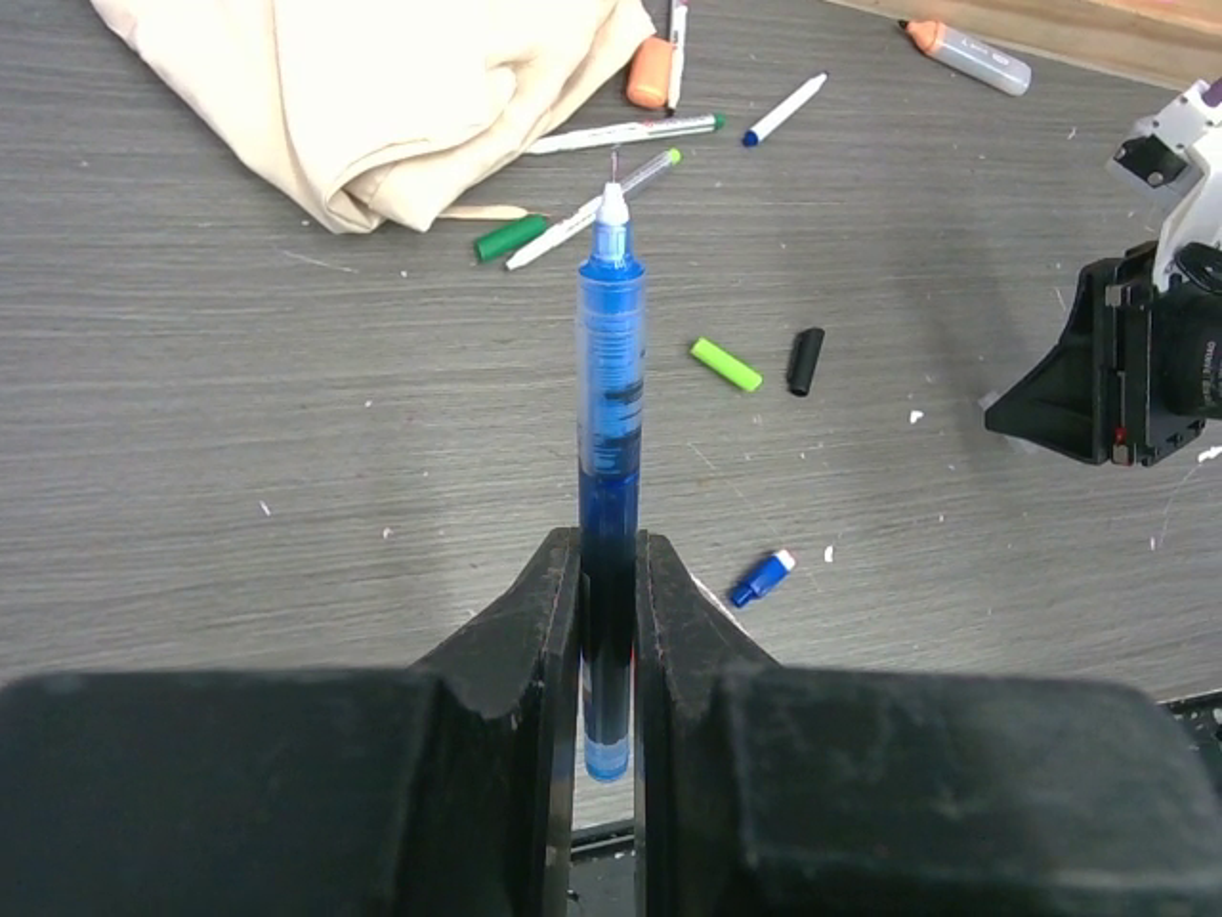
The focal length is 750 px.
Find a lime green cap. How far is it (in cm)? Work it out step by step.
Location: (724, 365)
Edges: (695, 344), (759, 387)
Span in pixels = sqrt((759 - 695)**2 + (387 - 344)**2) = 77 px
Actual span ~ 4.2 cm
Depth = focal length * actual span / span in pixels = 750 * 4.2 / 77 = 40.9 cm
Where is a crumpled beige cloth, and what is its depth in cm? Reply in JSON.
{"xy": [384, 98], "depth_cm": 35.3}
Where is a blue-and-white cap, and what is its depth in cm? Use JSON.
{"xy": [764, 579], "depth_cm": 39.2}
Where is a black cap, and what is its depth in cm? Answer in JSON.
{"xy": [806, 362], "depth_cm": 43.0}
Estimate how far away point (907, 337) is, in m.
0.463
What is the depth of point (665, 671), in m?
0.080
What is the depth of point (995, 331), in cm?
48.2
